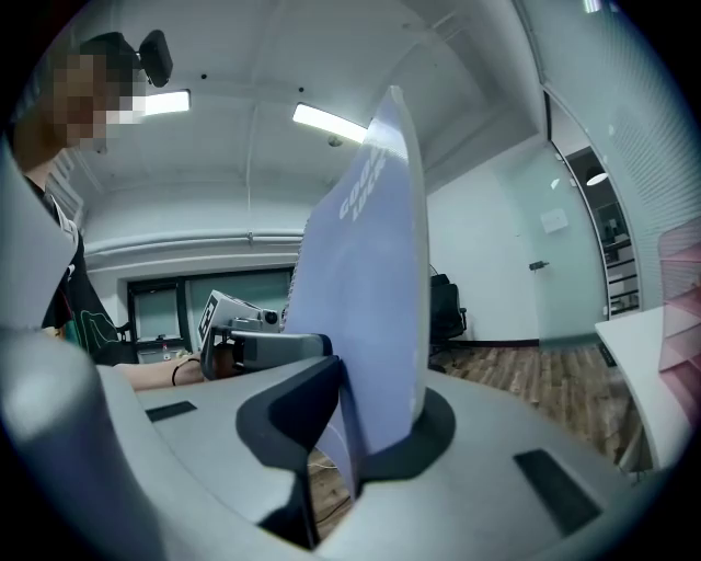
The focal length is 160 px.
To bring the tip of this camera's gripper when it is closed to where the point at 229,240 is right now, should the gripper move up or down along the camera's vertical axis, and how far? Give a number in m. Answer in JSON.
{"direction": "up", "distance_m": 0.445}

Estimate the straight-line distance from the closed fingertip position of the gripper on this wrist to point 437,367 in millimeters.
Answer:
2133

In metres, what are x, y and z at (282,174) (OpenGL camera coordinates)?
(-1.097, 1.626, -2.300)

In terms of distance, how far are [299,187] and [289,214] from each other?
0.528 meters

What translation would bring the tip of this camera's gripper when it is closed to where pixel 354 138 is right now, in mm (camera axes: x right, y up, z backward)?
(48, 1581, -1420)

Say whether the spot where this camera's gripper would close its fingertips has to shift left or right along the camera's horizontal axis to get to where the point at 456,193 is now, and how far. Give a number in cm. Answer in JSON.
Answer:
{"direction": "right", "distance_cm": 152.3}

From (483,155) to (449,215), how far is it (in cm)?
97.9

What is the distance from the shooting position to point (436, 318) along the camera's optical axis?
2085mm

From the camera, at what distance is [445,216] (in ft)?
7.278

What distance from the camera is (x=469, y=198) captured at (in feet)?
6.065

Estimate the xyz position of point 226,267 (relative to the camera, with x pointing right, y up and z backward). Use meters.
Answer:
(-1.475, 0.099, -1.694)

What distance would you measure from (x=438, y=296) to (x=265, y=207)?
2771mm

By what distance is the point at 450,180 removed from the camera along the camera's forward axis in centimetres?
203.1

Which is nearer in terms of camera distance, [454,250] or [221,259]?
[221,259]

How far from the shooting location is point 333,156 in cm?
219.7

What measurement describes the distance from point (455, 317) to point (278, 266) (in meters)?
2.499

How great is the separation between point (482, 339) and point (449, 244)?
1.436m

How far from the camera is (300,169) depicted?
2.299m

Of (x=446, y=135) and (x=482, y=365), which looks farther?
(x=446, y=135)

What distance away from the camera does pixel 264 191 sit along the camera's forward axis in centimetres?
216.3

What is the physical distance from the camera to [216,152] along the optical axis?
4.869ft

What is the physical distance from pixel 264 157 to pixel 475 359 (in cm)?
386.3

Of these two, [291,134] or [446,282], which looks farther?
[446,282]

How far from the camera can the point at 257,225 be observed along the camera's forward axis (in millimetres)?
2099

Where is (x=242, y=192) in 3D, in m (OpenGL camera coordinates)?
(-1.559, 1.213, -1.993)
